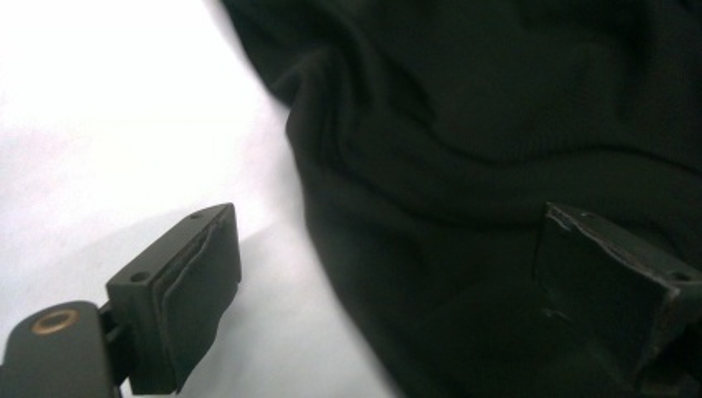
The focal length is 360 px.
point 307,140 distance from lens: 4.4 inches
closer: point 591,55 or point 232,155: point 232,155
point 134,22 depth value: 5.4 inches
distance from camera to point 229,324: 4.0 inches
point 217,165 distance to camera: 4.7 inches
